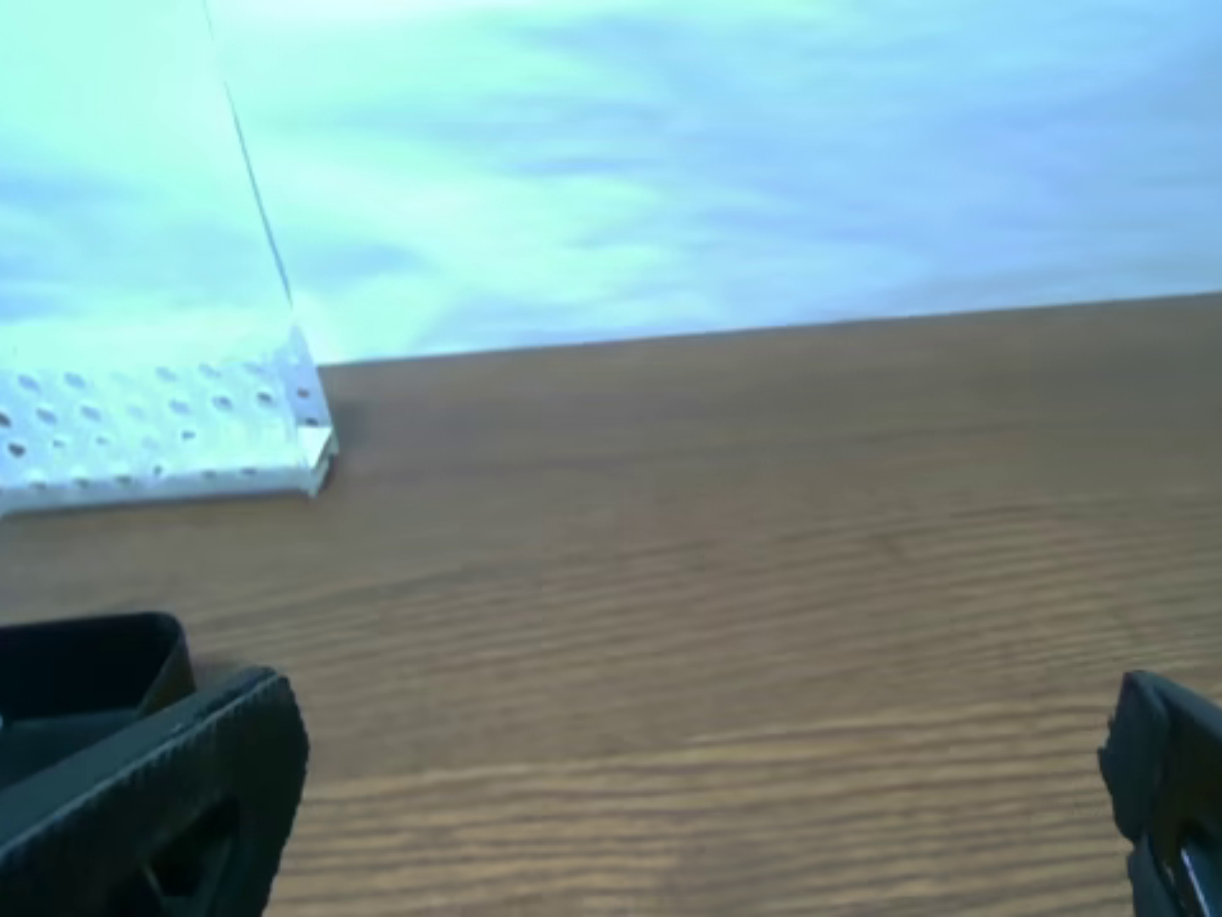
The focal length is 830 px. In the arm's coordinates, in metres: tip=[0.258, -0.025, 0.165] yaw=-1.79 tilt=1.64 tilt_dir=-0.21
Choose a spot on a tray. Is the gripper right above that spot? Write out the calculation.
Tray: pixel (31, 676)
Where the gripper would land: below the picture
Gap right in the picture ≈ -0.273 m
Gap up in the picture ≈ 0.141 m
Picture right, in the arm's axes = (cos(yaw), sin(yaw)) = (cos(-1.79), sin(-1.79)) = (-0.217, -0.976)
Picture up, in the arm's axes = (-sin(yaw), cos(yaw)) = (0.976, -0.217)
Move = gap right * picture right + gap up * picture up = -0.273 * (-0.217, -0.976) + 0.141 * (0.976, -0.217) = (0.197, 0.236) m
Goal = tip + move = (0.258, -0.025) + (0.197, 0.236) = (0.455, 0.211) m
Distance to move = sqrt(0.197^2 + 0.236^2) = 0.307 m
Lined up (within 0.02 m)? 0.307 >= 0.02, so no
